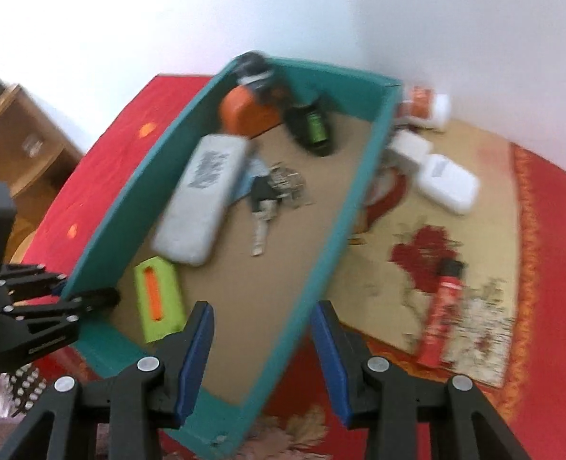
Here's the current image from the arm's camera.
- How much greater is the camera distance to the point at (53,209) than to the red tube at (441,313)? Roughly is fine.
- 14 cm
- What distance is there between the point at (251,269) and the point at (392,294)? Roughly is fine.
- 11 cm
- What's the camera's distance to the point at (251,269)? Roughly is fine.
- 23 cm
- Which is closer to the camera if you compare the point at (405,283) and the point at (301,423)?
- the point at (301,423)
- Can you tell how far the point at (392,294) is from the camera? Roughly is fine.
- 21 cm
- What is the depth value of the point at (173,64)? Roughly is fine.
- 38 cm
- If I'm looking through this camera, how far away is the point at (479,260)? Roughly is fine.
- 20 cm
